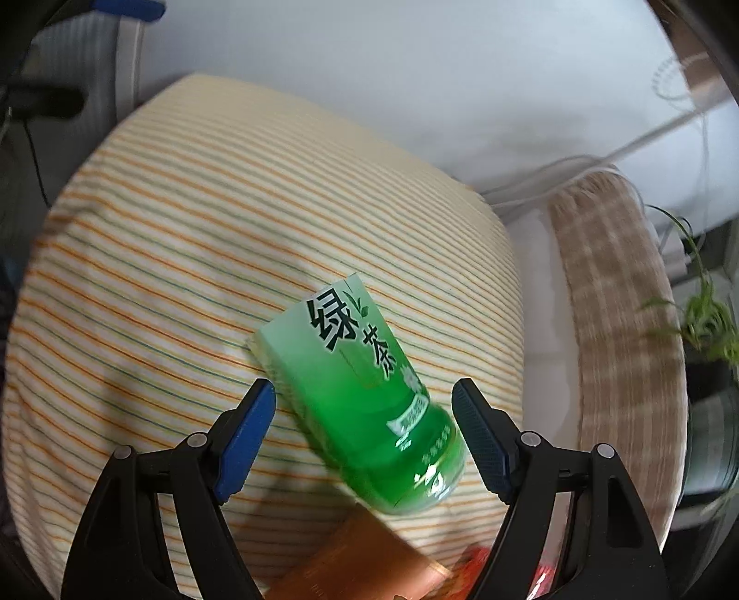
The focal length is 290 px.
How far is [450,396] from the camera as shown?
0.210 m

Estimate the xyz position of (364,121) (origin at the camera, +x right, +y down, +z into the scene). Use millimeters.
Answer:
(-1, -232, 300)

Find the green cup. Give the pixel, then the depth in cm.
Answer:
(365, 406), 10.8 cm

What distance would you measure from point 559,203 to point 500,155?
107mm

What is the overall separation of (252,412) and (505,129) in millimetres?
380

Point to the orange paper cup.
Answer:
[365,563]

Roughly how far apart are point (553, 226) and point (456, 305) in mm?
221

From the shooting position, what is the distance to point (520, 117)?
9.75 inches

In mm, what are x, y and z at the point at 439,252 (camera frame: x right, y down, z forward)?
(67, -50, 249)

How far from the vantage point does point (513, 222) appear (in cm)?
38.0

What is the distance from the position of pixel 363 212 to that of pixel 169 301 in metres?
0.153

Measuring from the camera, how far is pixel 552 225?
316 millimetres

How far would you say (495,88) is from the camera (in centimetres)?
22.3

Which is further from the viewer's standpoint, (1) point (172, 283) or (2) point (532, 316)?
(2) point (532, 316)

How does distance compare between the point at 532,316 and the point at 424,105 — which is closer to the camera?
the point at 424,105

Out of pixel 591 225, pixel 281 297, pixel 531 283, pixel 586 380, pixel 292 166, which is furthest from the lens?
pixel 531 283

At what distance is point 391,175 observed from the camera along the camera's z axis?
0.812 feet

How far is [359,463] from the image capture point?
0.356 feet

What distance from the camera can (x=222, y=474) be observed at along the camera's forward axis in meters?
0.061
